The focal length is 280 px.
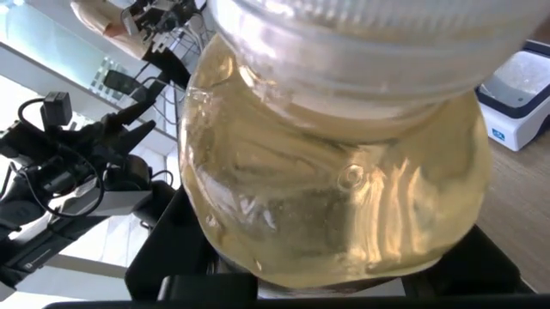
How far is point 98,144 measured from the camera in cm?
44.2

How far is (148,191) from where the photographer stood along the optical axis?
520 mm

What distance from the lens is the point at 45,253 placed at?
19.16 inches

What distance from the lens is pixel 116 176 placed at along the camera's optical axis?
0.48 meters

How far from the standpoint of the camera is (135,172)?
0.51 meters

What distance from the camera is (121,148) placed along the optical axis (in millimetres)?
471

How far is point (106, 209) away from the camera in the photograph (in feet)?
1.58

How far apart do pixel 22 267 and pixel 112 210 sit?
7.32 inches

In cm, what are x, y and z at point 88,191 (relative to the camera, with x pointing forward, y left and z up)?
(46.0, 30.5, -6.5)

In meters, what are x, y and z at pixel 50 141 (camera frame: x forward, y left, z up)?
(0.428, 0.342, 0.017)

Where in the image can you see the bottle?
[344, 189]

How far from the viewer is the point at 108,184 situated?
1.551ft

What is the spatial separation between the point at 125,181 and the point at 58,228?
5.30 inches
